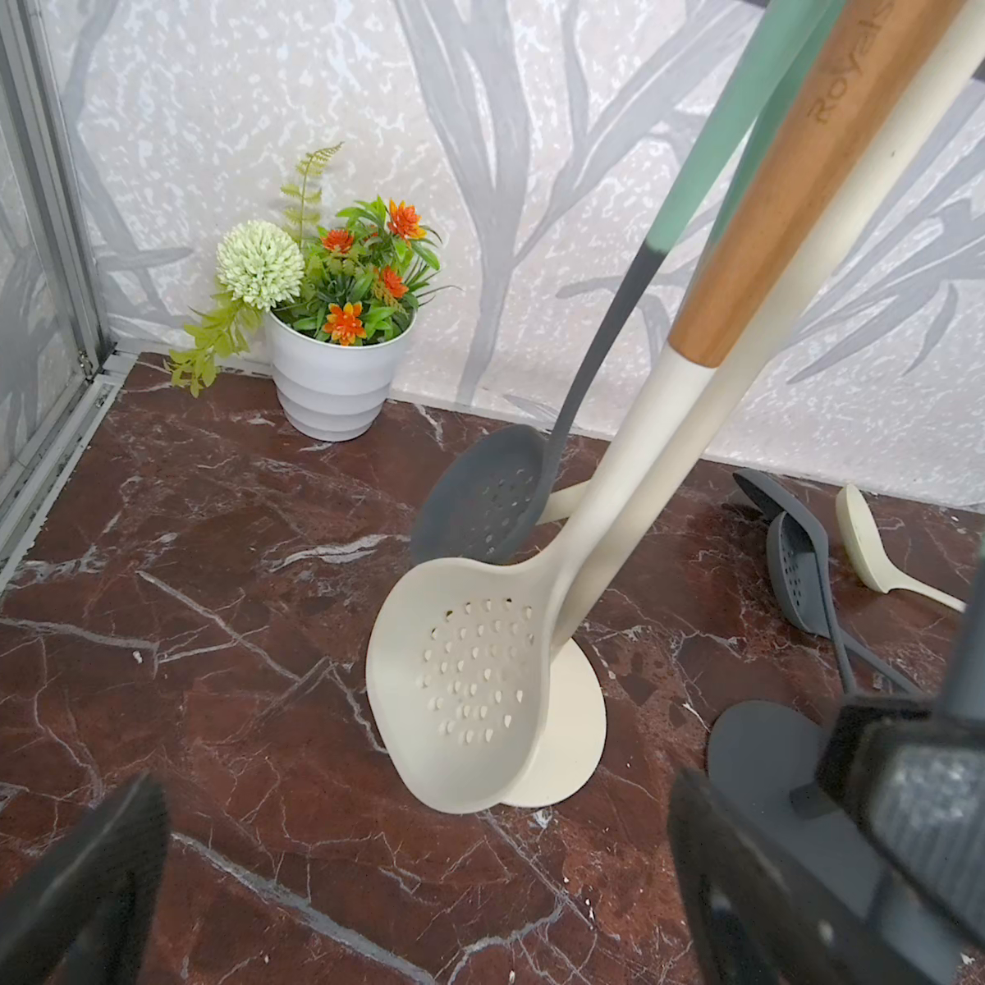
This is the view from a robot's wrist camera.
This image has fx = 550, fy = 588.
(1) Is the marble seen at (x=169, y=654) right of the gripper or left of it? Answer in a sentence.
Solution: The side of the gripper that the marble seen at (x=169, y=654) is on is the left.
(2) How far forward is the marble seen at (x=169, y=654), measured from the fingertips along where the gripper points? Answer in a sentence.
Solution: Ignoring sideways offset, the marble seen at (x=169, y=654) is ahead of the fingertips along the approach axis by 22 centimeters.
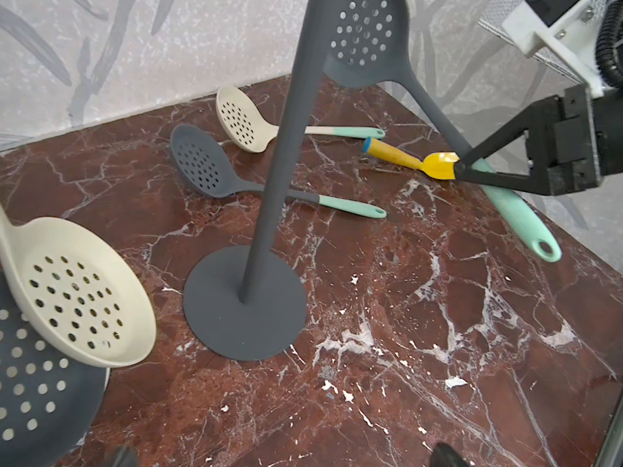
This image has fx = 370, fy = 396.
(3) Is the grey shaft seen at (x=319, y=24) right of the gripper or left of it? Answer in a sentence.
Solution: The side of the gripper that the grey shaft seen at (x=319, y=24) is on is the right.
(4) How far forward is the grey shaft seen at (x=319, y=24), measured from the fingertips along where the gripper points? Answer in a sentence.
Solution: Ignoring sideways offset, the grey shaft seen at (x=319, y=24) is ahead of the fingertips along the approach axis by 18 centimeters.
